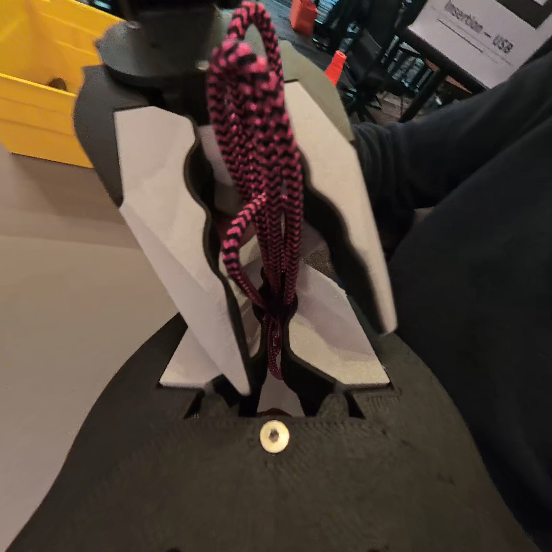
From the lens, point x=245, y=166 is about 6 centimetres away.
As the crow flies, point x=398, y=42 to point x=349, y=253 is 310 centimetres.
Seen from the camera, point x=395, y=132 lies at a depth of 33 centimetres.
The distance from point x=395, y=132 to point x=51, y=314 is 47 centimetres.
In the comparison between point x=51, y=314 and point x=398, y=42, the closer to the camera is point x=51, y=314.
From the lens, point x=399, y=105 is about 327 centimetres away.
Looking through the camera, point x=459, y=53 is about 42 centimetres away.
